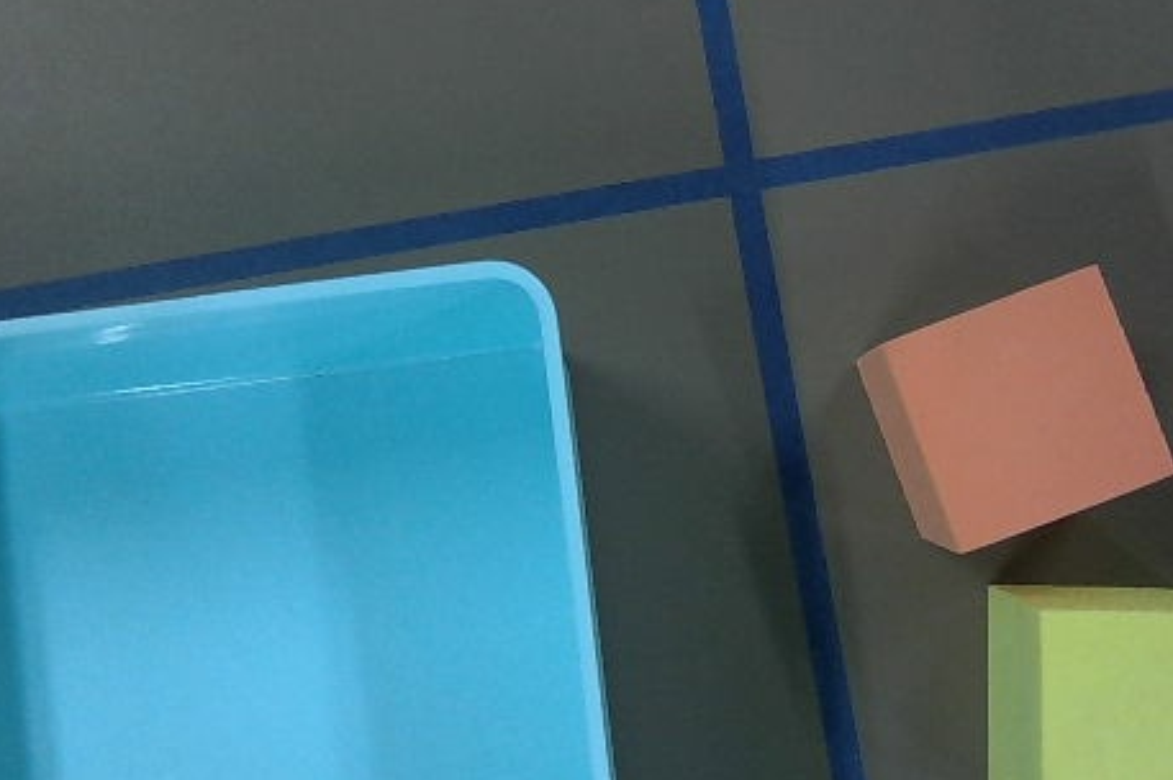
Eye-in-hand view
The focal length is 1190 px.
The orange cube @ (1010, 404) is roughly 7.1 cm across.
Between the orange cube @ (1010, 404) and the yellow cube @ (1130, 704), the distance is 8.6 cm.
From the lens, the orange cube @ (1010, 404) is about 32.2 cm away.
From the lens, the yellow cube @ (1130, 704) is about 31.9 cm away.
